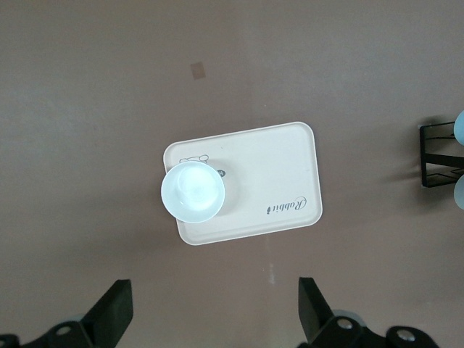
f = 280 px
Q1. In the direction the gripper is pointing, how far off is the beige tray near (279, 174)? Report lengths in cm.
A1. 42.3 centimeters forward.

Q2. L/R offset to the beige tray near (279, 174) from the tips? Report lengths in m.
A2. Probably 0.103 meters to the right.

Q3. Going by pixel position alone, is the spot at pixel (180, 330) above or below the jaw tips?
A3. In the shot, the spot at pixel (180, 330) is below the jaw tips.

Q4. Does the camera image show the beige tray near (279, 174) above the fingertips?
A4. Yes.

